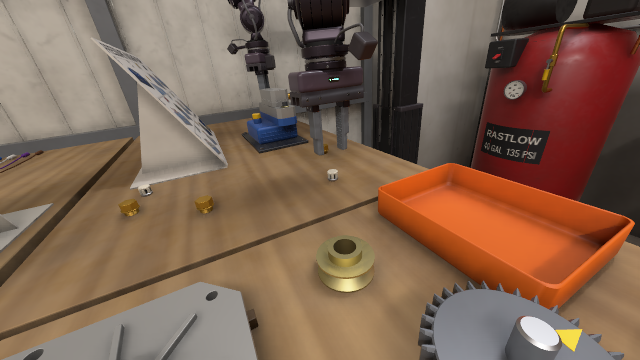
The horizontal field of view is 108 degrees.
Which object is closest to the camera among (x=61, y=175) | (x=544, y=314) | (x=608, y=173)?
(x=544, y=314)

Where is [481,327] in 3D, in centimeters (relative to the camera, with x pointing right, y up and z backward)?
(8.0, -7.3, -11.6)

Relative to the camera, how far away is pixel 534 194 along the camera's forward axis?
28.2 centimetres

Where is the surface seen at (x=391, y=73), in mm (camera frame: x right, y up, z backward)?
(255, 380, -841)

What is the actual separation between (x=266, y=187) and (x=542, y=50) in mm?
1379

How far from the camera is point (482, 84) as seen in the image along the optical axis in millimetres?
1911

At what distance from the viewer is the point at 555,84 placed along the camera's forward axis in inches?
40.73

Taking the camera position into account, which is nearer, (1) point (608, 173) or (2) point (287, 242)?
(2) point (287, 242)

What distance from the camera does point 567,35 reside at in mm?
1009

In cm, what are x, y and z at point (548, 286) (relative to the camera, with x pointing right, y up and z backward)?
(16.0, -7.4, -16.5)

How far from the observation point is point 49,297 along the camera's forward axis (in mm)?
243

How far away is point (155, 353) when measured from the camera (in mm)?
163

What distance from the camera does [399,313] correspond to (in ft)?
0.646

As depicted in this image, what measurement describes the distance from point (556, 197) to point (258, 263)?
13.41 inches

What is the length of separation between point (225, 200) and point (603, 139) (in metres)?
1.661

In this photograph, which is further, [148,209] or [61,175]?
[61,175]

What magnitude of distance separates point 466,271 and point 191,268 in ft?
0.955

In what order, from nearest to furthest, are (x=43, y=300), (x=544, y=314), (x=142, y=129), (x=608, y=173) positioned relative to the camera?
(x=544, y=314) → (x=43, y=300) → (x=142, y=129) → (x=608, y=173)

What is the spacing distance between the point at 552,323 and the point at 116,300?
13.34 inches

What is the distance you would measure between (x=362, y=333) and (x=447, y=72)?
1.956m

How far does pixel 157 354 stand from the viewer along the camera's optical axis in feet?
0.531

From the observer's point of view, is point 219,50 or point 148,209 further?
point 219,50

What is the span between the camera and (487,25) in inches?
67.24
